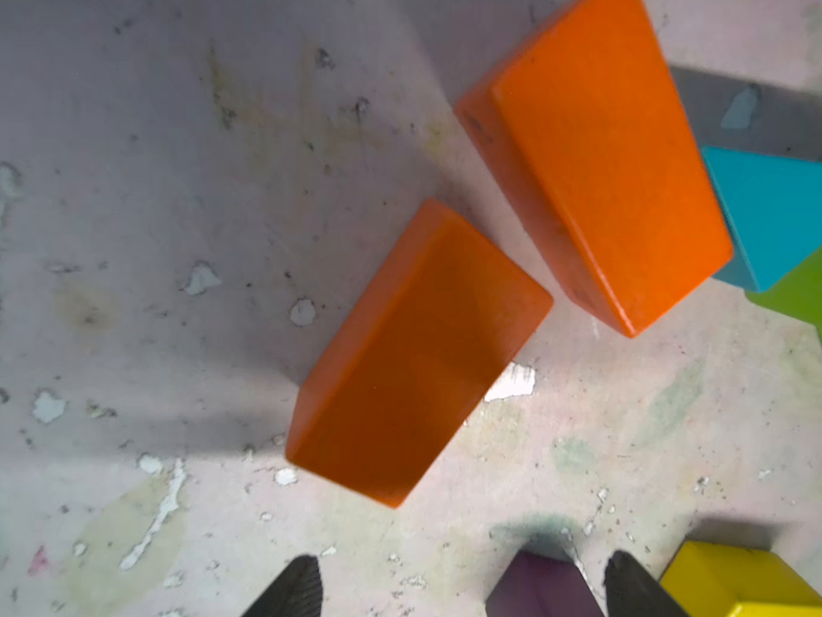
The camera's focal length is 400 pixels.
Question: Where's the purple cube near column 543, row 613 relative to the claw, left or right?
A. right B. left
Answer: A.

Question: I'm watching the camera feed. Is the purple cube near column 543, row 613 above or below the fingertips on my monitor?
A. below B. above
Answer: A.

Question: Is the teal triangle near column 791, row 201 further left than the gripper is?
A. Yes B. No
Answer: B.

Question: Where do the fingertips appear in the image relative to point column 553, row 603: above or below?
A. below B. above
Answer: B.

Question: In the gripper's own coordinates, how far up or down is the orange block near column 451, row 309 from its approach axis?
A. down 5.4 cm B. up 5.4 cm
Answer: B.

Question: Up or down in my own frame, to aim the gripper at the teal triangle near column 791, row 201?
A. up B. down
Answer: A.

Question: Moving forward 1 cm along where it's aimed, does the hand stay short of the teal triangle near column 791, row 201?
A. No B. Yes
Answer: B.

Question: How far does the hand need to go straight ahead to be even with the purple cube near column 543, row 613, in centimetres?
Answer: 1.5 cm

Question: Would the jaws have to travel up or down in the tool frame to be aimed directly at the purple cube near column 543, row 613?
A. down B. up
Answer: A.

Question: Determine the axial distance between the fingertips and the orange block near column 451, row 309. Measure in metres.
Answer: 0.009 m

